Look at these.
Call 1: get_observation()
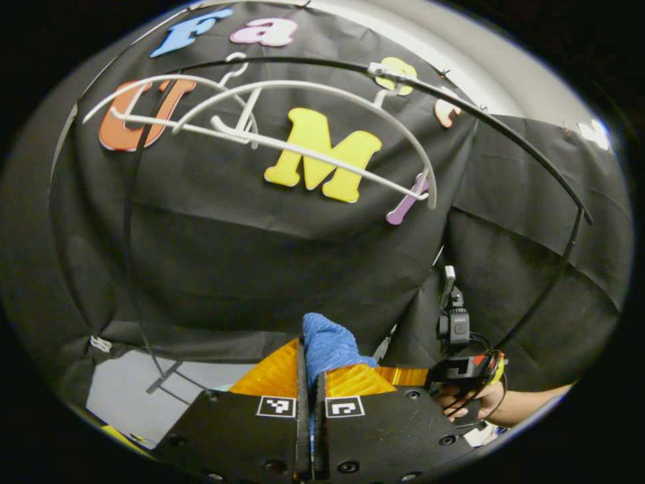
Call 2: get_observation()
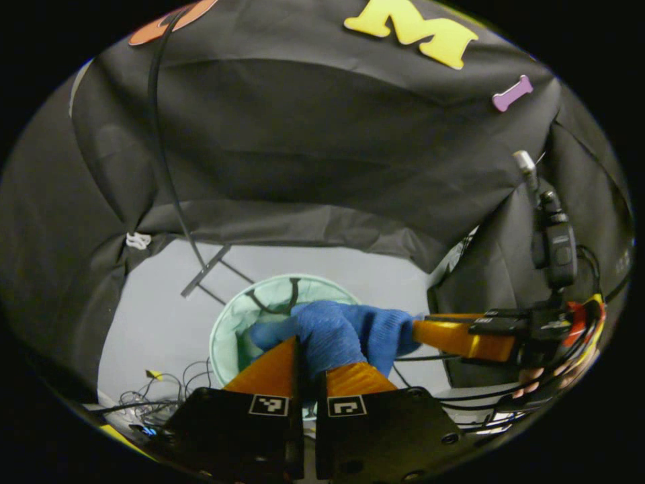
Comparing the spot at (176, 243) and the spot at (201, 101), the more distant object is the spot at (176, 243).
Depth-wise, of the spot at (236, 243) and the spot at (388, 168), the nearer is the spot at (388, 168).
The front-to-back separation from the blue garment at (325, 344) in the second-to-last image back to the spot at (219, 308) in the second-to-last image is 565 millimeters.
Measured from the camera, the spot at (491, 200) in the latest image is 678 millimeters away.
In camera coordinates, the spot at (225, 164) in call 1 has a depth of 512 millimeters.
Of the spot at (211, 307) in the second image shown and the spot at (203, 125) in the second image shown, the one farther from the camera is the spot at (211, 307) in the second image shown.
